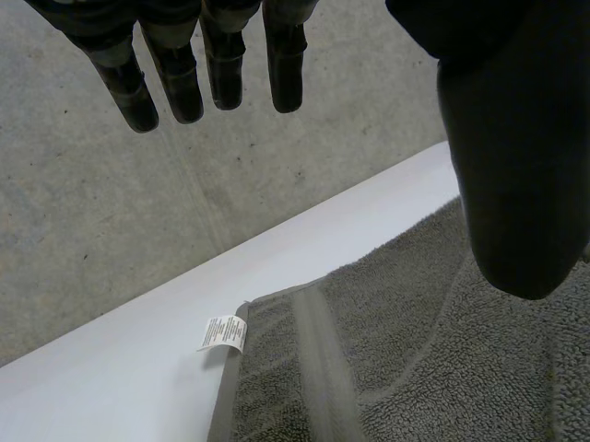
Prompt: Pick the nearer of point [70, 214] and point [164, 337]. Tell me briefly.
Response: In the comparison between point [70, 214] and point [164, 337], the closer to the camera is point [164, 337].

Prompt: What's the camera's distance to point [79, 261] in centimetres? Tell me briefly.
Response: Looking through the camera, point [79, 261] is about 57.8 cm away.

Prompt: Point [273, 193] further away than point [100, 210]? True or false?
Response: true

